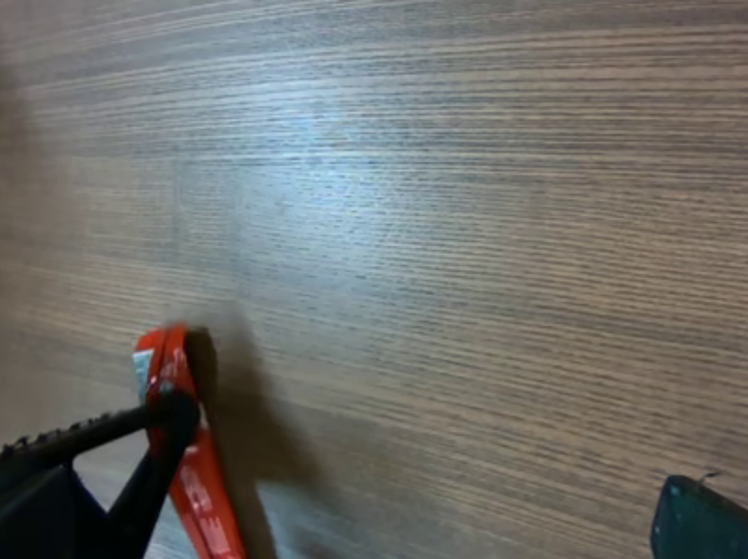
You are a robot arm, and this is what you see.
How far are the tips of the gripper jaws from the red packet? [cm] Roughly is fine. Answer in JSON.
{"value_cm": 21}
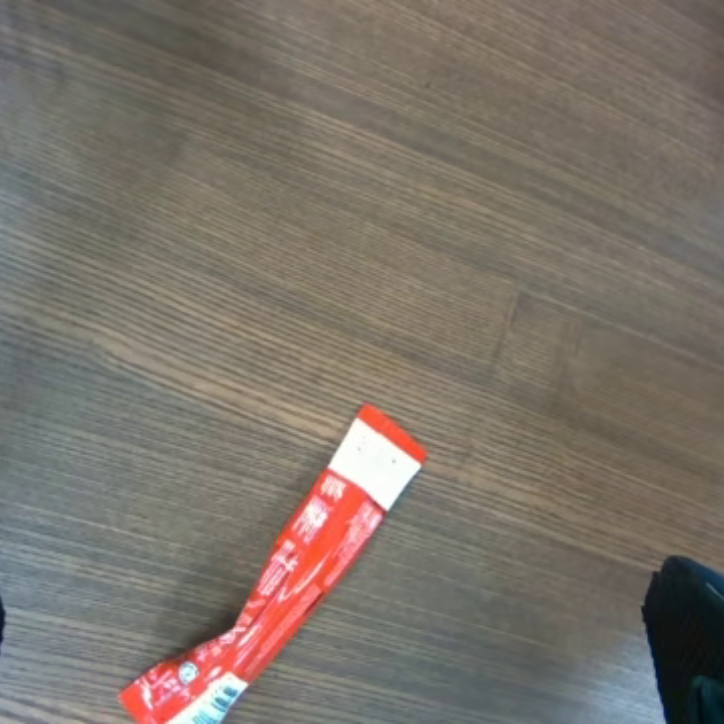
How far are the tips of the gripper jaws from the white barcode label? [cm] Roughly is fine. Answer in JSON.
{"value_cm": 17}
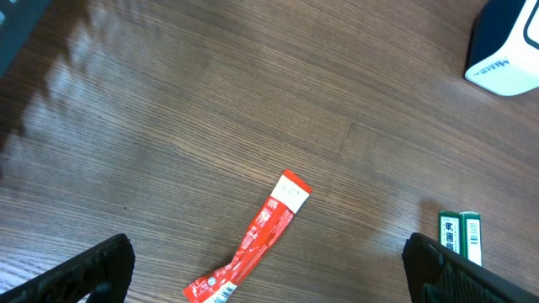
How far are the tips of the gripper jaws from the red packet? [cm] Roughly is fine. Answer in JSON.
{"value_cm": 17}
